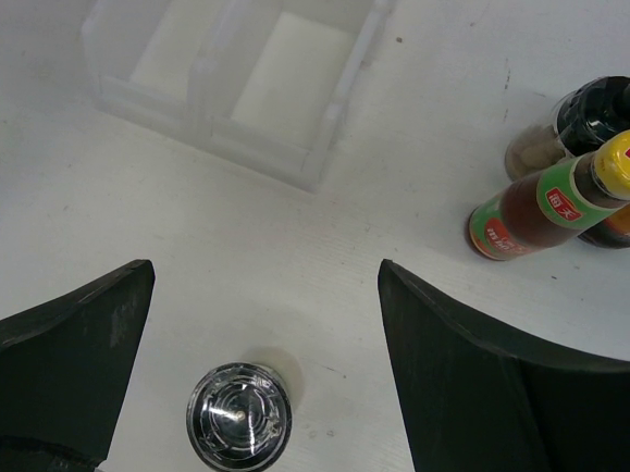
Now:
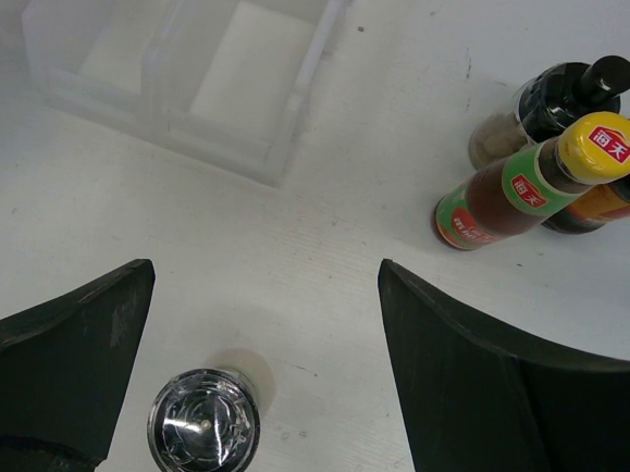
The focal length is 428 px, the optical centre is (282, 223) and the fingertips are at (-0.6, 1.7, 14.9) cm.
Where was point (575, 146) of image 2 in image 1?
[611, 162]
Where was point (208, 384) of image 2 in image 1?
[243, 378]
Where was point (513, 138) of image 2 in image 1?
[550, 151]
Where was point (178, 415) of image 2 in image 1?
[215, 405]
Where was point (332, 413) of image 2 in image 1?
[360, 415]
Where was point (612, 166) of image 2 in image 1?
out of view
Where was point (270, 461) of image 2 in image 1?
[297, 458]
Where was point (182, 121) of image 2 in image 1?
[224, 127]
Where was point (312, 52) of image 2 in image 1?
[352, 63]
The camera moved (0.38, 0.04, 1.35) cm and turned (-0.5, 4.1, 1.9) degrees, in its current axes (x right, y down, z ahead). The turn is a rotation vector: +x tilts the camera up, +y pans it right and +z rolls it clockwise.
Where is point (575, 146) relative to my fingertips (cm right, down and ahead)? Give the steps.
Match in image 1: (611, 162)
Lens distortion: too large to triangulate
Depth by eye ≈ 19.6 cm
Right of the camera ≈ 13.7 cm
Down from the camera ≈ -3.6 cm
From the fingertips = (right, down, depth) - fingertips = (13.7, -3.6, 19.6) - (-0.6, 1.7, 14.9) = (14.3, -5.3, 4.7) cm
Between the fingers? no
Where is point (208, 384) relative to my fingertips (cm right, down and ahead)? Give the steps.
Match in image 1: (243, 378)
Lens distortion: small
Corrected for the turn = (243, 378) rotated by (0.5, -4.1, -1.9) degrees = (217, 377)
Parallax in x = 217 - 208 = 9 px, too small to triangulate
Depth by eye ≈ 23.5 cm
Right of the camera = (x - centre x) × depth / focal length = (208 - 282) × 23.5 / 428 = -4.1 cm
Down from the camera = (y - centre y) × depth / focal length = (384 - 223) × 23.5 / 428 = 8.8 cm
From the fingertips = (right, down, depth) - fingertips = (-4.1, 8.8, 23.5) - (-0.6, 1.7, 14.9) = (-3.5, 7.1, 8.6) cm
Between the fingers? no
